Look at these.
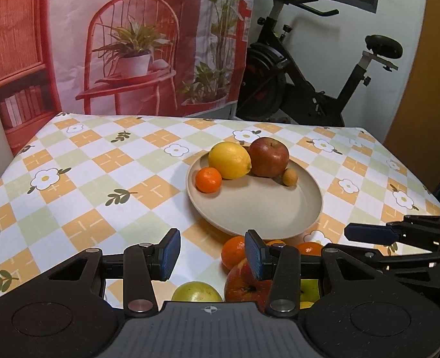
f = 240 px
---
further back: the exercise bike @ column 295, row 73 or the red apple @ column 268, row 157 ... the exercise bike
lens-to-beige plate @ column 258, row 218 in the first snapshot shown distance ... 12 inches
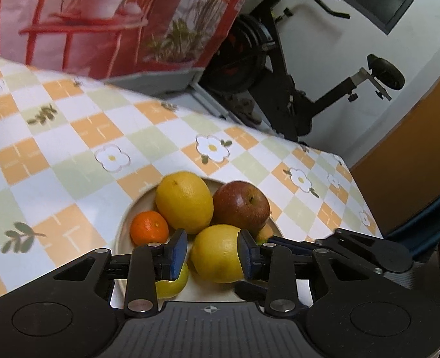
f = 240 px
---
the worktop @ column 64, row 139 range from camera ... 10 inches
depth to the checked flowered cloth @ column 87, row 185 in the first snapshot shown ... 13 inches
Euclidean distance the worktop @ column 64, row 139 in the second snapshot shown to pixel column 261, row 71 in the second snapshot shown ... 45 inches
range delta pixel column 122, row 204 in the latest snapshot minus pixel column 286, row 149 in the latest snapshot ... -10 inches
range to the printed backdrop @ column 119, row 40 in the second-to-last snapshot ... 27 inches
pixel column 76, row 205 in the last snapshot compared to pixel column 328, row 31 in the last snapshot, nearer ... pixel column 76, row 205 in the last snapshot
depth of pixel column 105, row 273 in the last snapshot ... 3 inches
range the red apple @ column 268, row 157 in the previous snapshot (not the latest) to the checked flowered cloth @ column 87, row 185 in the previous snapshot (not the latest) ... 11 inches
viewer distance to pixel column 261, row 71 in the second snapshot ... 47 inches
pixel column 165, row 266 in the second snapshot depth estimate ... 4 inches
